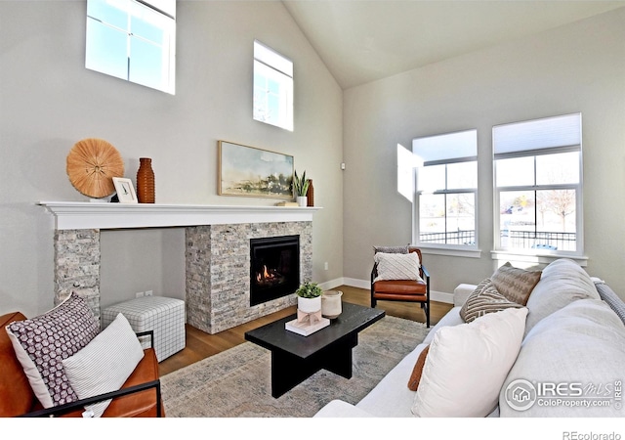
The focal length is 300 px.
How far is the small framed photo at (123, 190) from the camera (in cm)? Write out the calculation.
Edge pixels: (121, 177), (129, 203)
Real size ~ 24.8 cm
Size in the image = sqrt((129 - 121)**2 + (203 - 177)**2) = 27 px
Depth = focal length * real size / size in the image = 300 * 24.8 / 27 = 275.6 cm
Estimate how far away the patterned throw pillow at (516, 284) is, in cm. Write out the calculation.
Edge pixels: (496, 269), (533, 290)
Real size ~ 28.7 cm
Size in the image = sqrt((533 - 496)**2 + (290 - 269)**2) = 43 px
Depth = focal length * real size / size in the image = 300 * 28.7 / 43 = 200.2 cm
